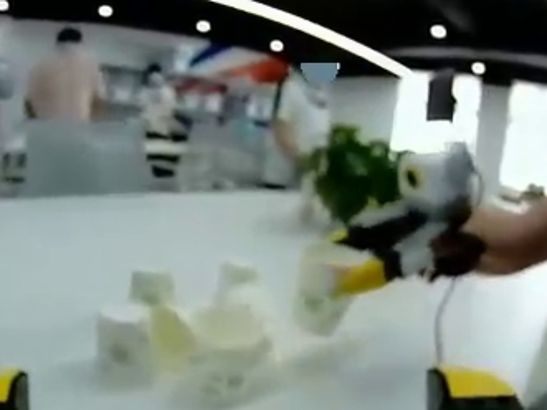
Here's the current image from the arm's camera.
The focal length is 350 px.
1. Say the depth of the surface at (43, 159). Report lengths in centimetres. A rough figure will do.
96
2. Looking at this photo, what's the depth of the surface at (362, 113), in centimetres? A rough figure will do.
598
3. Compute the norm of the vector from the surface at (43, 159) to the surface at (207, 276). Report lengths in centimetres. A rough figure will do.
77
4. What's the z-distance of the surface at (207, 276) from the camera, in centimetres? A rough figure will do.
60
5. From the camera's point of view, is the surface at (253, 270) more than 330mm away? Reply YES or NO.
YES
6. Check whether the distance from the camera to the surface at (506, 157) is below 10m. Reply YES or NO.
YES
